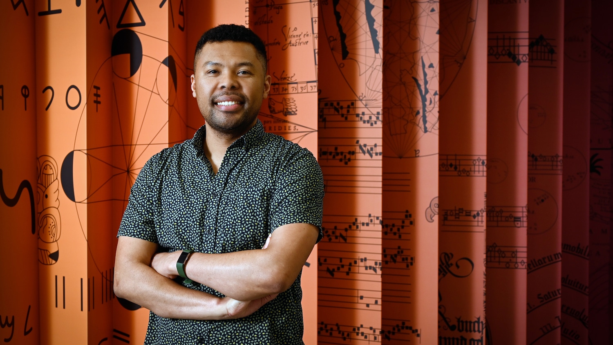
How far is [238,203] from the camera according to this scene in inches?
39.9

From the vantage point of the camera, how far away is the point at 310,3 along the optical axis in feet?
6.11

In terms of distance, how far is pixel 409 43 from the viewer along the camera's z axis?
2.06 m

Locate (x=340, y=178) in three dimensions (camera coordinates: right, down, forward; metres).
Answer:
(0.18, 0.03, 2.00)

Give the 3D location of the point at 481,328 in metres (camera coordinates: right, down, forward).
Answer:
(0.99, 0.89, 2.08)

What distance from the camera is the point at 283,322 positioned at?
1024 millimetres

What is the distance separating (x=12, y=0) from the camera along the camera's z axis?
1480 mm

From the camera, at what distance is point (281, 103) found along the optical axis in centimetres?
191

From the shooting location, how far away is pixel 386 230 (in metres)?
2.10

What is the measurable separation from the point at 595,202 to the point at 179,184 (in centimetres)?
269

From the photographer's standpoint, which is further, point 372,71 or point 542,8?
point 542,8

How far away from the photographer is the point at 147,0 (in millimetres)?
1749

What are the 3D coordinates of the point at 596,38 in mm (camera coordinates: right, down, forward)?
(1951, -905, 2480)

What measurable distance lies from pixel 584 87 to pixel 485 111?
0.88 m

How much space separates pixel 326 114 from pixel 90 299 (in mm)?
1427

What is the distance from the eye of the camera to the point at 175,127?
179 cm

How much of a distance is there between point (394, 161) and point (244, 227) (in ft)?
4.23

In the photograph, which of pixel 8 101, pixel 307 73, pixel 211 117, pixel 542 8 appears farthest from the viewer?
pixel 542 8

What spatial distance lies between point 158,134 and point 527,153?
6.95ft

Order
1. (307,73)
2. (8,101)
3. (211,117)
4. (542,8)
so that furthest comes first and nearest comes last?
(542,8)
(307,73)
(8,101)
(211,117)

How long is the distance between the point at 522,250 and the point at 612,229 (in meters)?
0.83

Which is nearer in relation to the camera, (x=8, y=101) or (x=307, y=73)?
(x=8, y=101)

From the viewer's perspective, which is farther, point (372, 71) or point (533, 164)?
point (533, 164)
